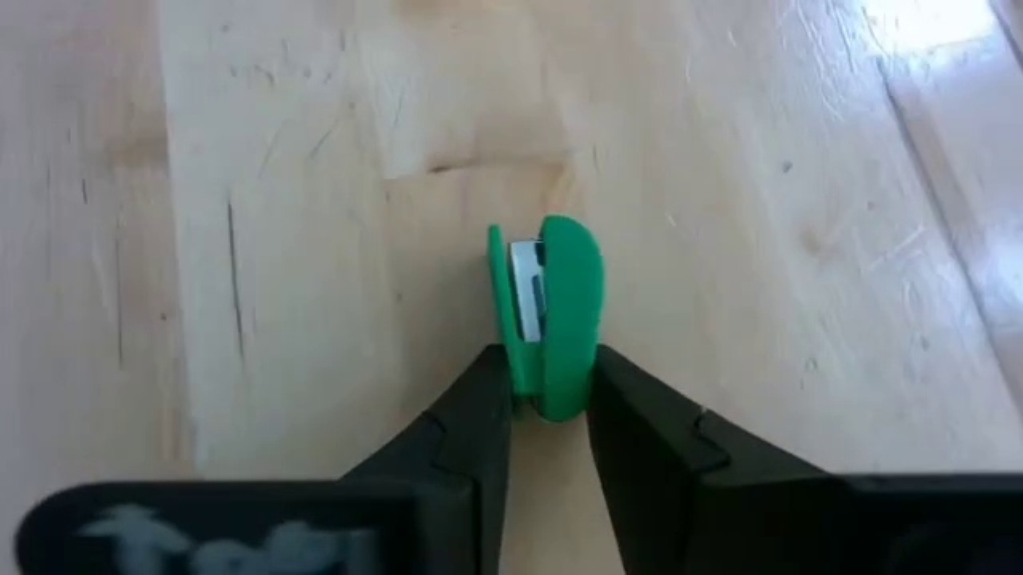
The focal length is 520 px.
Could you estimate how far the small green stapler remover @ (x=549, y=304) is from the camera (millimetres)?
96mm
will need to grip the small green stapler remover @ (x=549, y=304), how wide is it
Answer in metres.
0.019m
